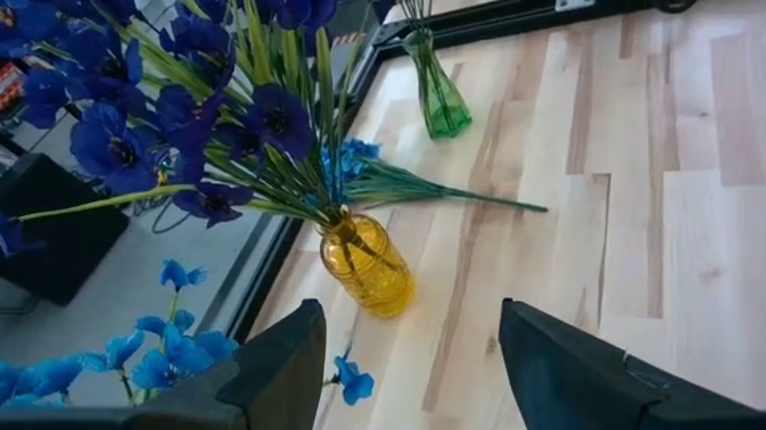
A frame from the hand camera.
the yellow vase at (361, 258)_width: 6.0 cm
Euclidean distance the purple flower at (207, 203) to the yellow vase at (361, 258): 20.2 cm
